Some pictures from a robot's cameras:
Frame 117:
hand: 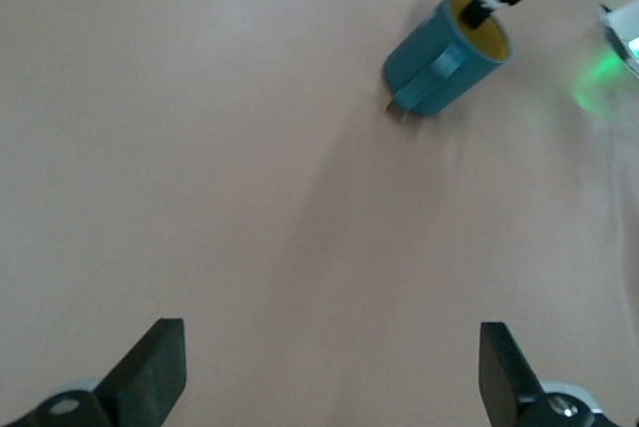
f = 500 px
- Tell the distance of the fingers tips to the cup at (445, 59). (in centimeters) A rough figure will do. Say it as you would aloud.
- Thirty centimetres.
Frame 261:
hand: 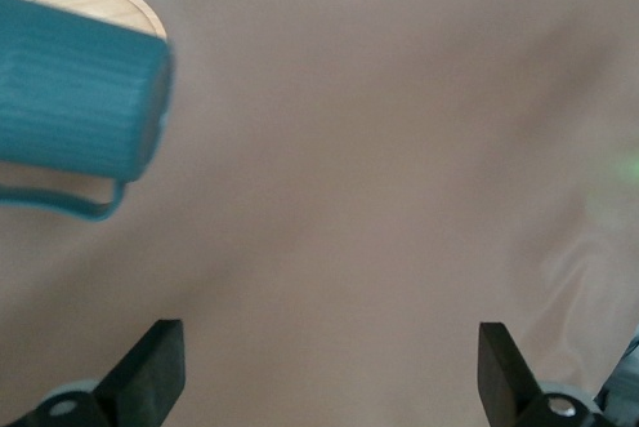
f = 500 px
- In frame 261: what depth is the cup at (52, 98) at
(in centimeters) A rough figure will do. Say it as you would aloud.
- Twenty-two centimetres.
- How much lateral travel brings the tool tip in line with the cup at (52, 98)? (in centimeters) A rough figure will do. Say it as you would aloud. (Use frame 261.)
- Left by thirteen centimetres.
